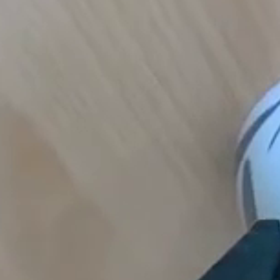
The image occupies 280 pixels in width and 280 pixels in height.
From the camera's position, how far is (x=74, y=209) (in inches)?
8.01

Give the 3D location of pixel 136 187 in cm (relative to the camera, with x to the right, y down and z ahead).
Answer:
(0.0, 1.6, 20.3)

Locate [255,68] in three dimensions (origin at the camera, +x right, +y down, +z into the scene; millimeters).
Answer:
(39, -24, 197)

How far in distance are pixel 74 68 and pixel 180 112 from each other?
1.42 inches

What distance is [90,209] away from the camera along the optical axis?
0.204m

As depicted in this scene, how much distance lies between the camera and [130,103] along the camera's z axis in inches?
7.85

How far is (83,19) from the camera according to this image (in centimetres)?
19.5

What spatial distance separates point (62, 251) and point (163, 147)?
0.048 metres

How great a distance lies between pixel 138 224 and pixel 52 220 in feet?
0.090

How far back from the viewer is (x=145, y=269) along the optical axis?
20.8 centimetres

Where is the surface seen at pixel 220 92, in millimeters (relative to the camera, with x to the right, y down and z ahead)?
(27, -16, 198)

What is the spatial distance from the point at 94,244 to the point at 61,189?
2.2 centimetres

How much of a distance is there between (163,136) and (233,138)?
24 mm

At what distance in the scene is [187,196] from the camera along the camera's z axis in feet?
0.671

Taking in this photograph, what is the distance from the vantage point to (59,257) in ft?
0.679

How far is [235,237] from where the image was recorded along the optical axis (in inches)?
8.17

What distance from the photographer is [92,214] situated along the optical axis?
204mm
